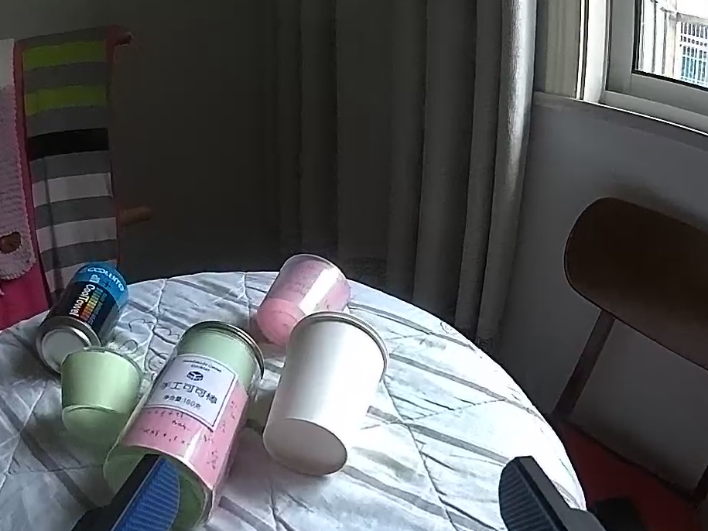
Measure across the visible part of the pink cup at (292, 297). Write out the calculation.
True size: about 8.6 cm
Edge pixels: (254, 321), (339, 269)
Apparent size = sqrt((339 - 254)^2 + (321 - 269)^2) = 100 px
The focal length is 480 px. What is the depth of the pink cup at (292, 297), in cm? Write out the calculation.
Distance from the camera = focal length * true size / apparent size = 480 * 8.6 / 100 = 41.3 cm
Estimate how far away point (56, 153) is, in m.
0.89
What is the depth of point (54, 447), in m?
0.30
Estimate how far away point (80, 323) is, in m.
0.35
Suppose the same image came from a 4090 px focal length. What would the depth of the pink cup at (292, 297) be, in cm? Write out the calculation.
Distance from the camera = focal length * true size / apparent size = 4090 * 8.6 / 100 = 351.7 cm
